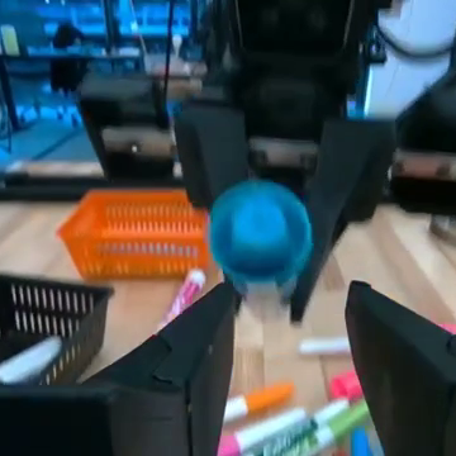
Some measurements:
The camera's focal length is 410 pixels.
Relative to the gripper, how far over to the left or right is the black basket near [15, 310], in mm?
208 mm to the left or so.

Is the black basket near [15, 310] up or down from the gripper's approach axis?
You'd move down.

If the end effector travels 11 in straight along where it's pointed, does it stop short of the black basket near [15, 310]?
no

